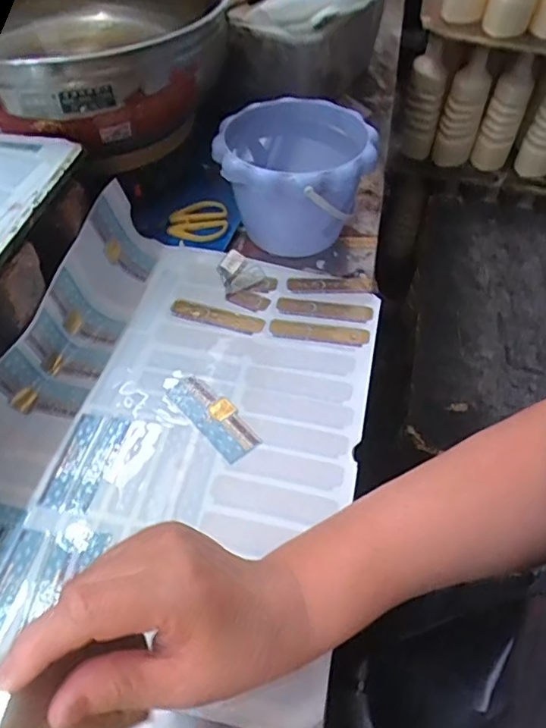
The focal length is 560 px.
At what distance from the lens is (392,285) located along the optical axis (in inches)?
48.60

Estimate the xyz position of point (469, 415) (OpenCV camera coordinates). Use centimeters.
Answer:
(27.3, 7.2, 78.1)

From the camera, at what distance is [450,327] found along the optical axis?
85.7cm

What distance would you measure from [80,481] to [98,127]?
30.9cm

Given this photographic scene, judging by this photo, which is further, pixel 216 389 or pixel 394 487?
pixel 216 389

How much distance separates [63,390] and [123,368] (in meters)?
0.053

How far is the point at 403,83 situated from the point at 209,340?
91.3 centimetres

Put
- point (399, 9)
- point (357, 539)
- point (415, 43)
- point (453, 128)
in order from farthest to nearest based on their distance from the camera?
point (453, 128)
point (415, 43)
point (399, 9)
point (357, 539)

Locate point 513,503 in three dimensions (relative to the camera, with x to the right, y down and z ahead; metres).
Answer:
(0.136, 0.079, 0.317)

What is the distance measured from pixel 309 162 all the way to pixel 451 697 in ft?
1.700

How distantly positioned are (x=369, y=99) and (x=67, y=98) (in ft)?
1.595

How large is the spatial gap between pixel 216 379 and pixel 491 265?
68.8 cm

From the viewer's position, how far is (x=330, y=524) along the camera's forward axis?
0.330m

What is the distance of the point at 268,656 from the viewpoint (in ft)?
0.869

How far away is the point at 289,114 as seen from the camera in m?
0.589

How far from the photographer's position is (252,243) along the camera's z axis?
607 millimetres

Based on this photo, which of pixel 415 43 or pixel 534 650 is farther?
pixel 415 43

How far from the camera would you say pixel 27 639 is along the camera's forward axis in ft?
0.705

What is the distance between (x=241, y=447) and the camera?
1.459ft

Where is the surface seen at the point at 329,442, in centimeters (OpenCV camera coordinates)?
(4.5, 6.3, 45.0)

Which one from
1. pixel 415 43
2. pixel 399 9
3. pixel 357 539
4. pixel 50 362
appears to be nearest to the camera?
pixel 357 539

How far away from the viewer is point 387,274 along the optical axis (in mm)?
1227

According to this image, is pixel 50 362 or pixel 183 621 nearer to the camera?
pixel 183 621
